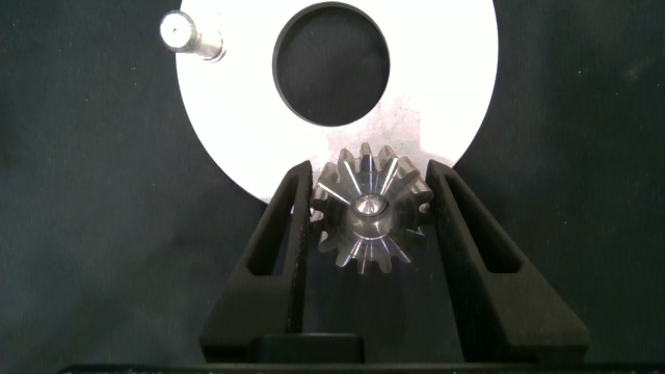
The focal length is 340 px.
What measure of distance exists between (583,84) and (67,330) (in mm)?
303

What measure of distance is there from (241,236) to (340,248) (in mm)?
79

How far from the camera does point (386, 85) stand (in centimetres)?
14.7

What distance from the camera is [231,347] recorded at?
65 millimetres

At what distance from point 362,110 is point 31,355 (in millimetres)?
251

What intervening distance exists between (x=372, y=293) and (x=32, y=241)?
0.632ft

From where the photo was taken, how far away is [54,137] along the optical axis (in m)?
0.173

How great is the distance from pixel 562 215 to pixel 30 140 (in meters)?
0.267

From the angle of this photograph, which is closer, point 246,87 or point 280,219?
point 280,219

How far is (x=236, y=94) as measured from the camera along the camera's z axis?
147mm

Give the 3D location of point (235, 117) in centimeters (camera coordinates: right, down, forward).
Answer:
(-4.5, -3.1, 14.9)

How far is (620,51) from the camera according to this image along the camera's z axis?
136 millimetres

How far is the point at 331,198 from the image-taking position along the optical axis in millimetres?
111

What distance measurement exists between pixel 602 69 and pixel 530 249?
83 mm

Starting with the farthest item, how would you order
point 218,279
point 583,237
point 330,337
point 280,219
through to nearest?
1. point 218,279
2. point 583,237
3. point 280,219
4. point 330,337

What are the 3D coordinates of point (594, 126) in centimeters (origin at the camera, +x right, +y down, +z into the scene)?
(11.0, -2.6, 14.3)

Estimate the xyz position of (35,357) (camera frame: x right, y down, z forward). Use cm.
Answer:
(-18.8, 10.6, 20.9)

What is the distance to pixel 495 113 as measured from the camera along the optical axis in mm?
146

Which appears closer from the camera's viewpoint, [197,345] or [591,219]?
[591,219]

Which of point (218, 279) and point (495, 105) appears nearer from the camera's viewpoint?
point (495, 105)

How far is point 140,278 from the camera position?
0.616 ft

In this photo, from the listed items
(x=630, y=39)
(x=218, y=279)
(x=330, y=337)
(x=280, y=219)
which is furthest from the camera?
(x=218, y=279)

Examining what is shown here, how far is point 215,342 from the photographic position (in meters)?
0.065
